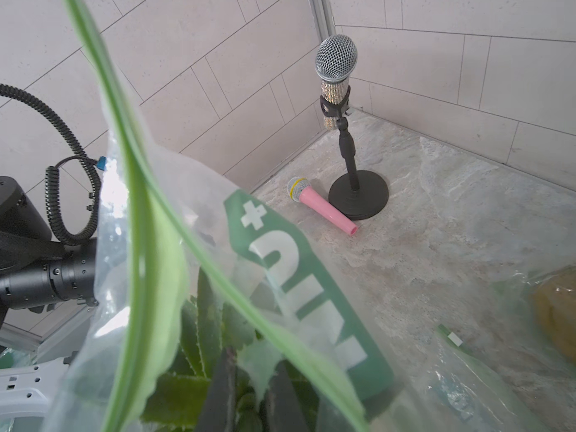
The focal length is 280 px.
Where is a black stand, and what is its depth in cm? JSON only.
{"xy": [360, 191], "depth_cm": 56.5}
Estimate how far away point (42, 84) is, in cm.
50.6
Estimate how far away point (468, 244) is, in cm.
43.4
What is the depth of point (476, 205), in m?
0.462
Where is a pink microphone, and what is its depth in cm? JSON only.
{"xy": [302, 193], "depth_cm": 59.9}
